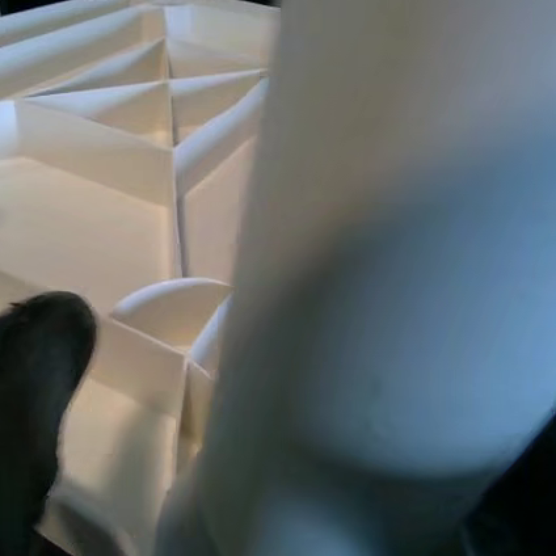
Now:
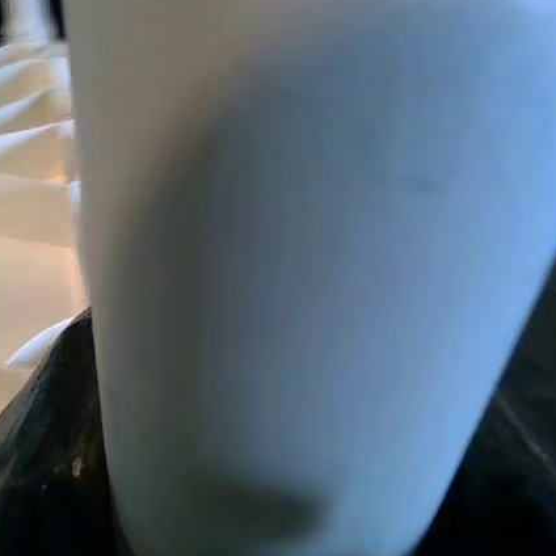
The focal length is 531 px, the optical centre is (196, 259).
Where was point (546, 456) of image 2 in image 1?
on the gripper
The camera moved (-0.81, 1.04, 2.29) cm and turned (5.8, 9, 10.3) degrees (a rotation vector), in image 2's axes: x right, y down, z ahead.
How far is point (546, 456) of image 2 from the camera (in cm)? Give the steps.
In image 1: it moves with the camera, so can't triangulate
Estimated depth ≈ 5.7 cm
